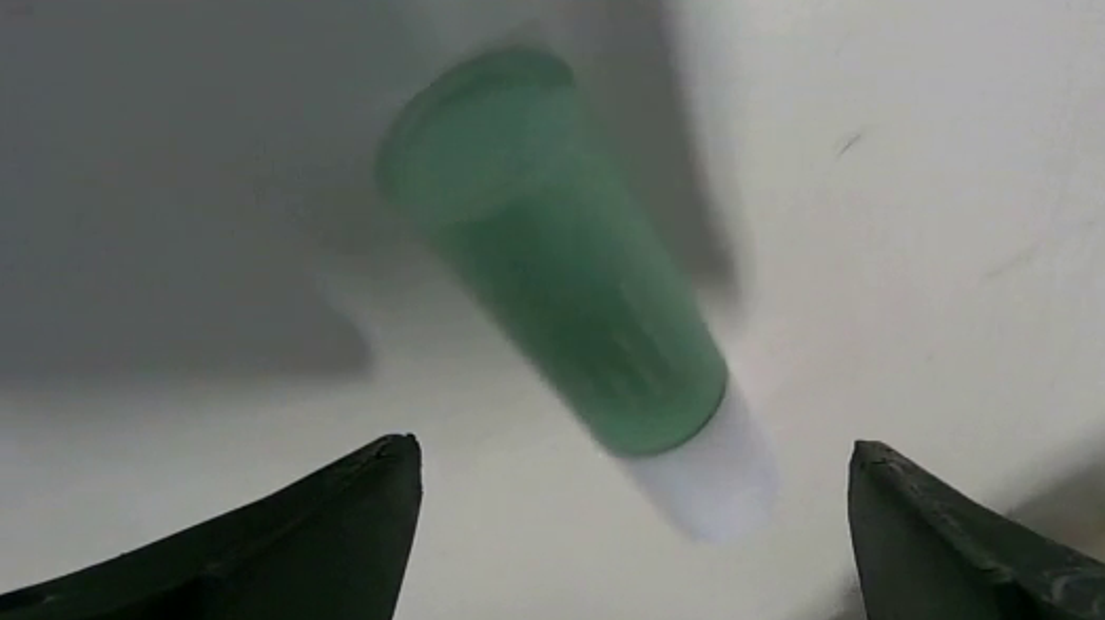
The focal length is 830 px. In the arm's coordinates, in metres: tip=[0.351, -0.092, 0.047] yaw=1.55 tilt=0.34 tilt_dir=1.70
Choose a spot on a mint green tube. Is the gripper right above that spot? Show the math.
Mint green tube: at (566, 283)
Where the gripper would land: (611, 411)
Error right in the picture: about -0.005 m
Error up in the picture: about 0.028 m
Picture right, in the arm's axes = (cos(yaw), sin(yaw)) = (cos(1.55), sin(1.55)) = (0.021, 1.000)
Picture up, in the arm's axes = (-sin(yaw), cos(yaw)) = (-1.000, 0.021)
Move = error right * picture right + error up * picture up = -0.005 * (0.021, 1.000) + 0.028 * (-1.000, 0.021) = (-0.028, -0.004) m
Goal = tip + move = (0.351, -0.092) + (-0.028, -0.004) = (0.323, -0.096) m
Distance to move = sqrt((-0.028)^2 + (-0.004)^2) = 0.028 m
Lined up (within 0.02 m)? 0.028 >= 0.02, so no
